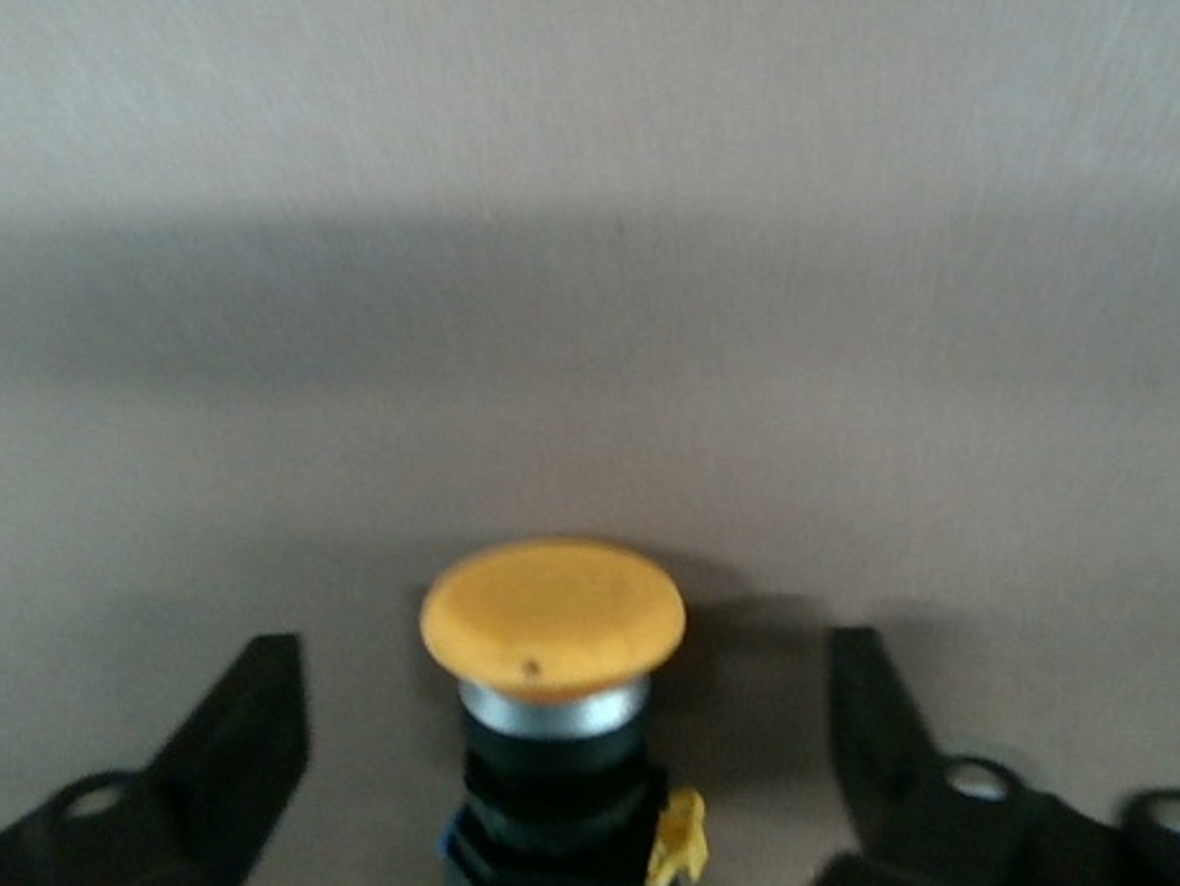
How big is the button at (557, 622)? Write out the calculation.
True size ≈ 3.9 cm
Edges: (421, 622), (684, 622)
Size in the image = 684 - 421 = 263 px
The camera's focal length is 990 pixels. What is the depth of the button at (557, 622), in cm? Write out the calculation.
Depth = focal length × true size / size in the image = 990 × 3.9 / 263 = 14.7 cm
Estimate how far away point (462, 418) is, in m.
0.160
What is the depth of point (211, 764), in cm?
11.8
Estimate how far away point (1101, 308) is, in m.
0.148
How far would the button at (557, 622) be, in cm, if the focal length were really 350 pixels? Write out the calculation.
Depth = focal length × true size / size in the image = 350 × 3.9 / 263 = 5.2 cm
